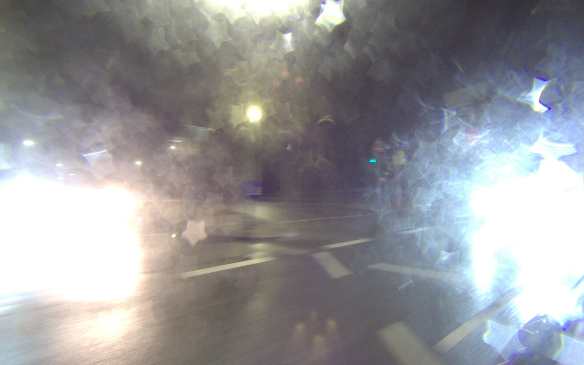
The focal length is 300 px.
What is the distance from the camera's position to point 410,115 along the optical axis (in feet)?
105

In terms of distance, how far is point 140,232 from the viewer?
8716 mm

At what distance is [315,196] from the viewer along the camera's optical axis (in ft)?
94.0

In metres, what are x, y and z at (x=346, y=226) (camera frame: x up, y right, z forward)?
(-1.38, 1.75, 9.10)

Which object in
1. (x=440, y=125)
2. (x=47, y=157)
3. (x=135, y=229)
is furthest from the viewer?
(x=47, y=157)

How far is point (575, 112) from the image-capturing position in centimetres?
7955

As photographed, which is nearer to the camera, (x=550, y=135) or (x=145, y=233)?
(x=145, y=233)

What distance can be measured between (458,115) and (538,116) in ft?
117

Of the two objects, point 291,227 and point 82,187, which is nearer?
point 291,227

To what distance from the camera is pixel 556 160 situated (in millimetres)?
34385

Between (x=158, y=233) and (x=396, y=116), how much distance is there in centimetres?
3550

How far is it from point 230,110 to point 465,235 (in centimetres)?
701

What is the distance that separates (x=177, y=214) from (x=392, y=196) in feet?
64.8

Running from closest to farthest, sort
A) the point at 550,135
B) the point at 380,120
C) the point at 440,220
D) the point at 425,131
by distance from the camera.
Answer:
the point at 440,220
the point at 425,131
the point at 380,120
the point at 550,135

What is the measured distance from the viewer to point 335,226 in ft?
30.2

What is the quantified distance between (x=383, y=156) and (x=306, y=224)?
17428 mm

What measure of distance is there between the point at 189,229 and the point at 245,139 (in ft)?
108

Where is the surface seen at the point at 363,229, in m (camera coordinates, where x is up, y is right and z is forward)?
(-1.38, 2.16, 8.62)

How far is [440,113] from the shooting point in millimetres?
31187

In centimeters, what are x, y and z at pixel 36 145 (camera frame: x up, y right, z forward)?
(748, -5834, 6998)

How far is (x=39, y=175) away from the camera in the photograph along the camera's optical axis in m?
70.8

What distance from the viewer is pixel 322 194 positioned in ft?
105

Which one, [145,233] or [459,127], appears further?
[459,127]
